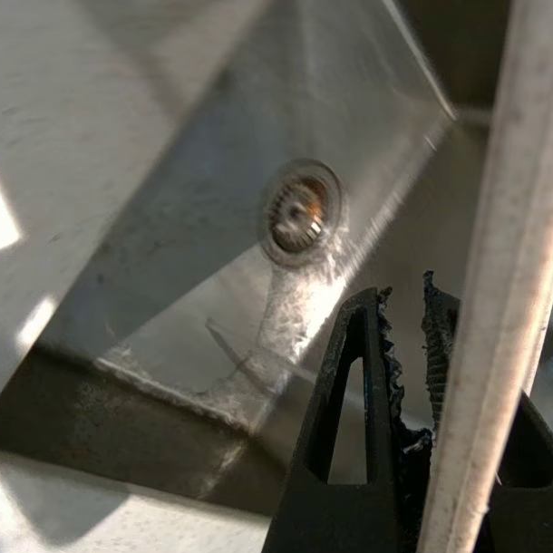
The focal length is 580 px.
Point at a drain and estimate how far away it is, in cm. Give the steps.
Position in the image: (303, 200)
Endpoints: (289, 265), (315, 161)
Span in pixels = sqrt((315 - 289)**2 + (265 - 161)**2) = 107 px
Actual span ~ 11.6 cm
Depth = focal length * actual span / span in pixels = 580 * 11.6 / 107 = 62.9 cm
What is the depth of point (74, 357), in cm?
50.4
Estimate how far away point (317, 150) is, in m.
0.624
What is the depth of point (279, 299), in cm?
66.1
